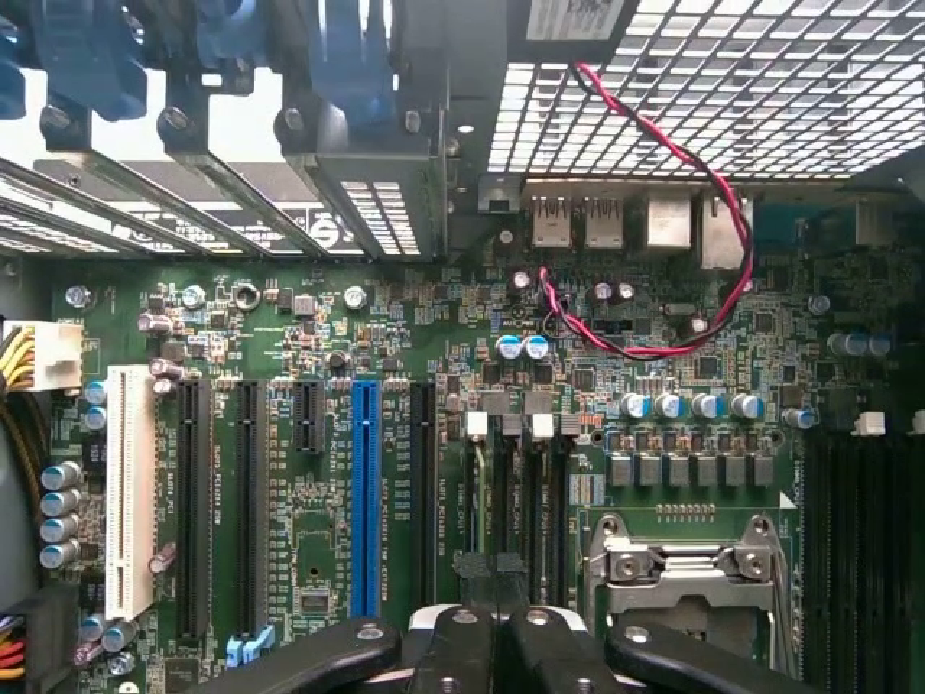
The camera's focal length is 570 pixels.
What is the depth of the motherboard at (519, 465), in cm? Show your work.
Physical size ≈ 26.3 cm
Endpoints: (83, 478), (802, 457)
Apparent size = √((802 - 83)² + (478 - 457)²) = 719 px
Distance from the camera = focal length · physical size / apparent size = 570 · 26.3 / 719 = 20.8 cm
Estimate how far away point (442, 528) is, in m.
0.207
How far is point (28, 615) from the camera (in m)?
0.181
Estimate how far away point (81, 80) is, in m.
0.089
